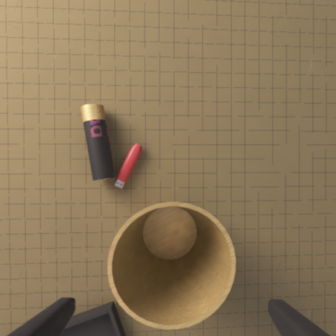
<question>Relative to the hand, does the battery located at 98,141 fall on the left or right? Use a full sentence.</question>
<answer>The lateral correction needed for the battery located at 98,141 is to the left.</answer>
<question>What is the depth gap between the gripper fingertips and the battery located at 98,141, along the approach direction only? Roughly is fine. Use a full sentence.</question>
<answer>In the pointing direction, the distance still to close between the jaws and the battery located at 98,141 is 0.11 m.</answer>
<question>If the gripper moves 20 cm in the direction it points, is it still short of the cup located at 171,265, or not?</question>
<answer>nope</answer>
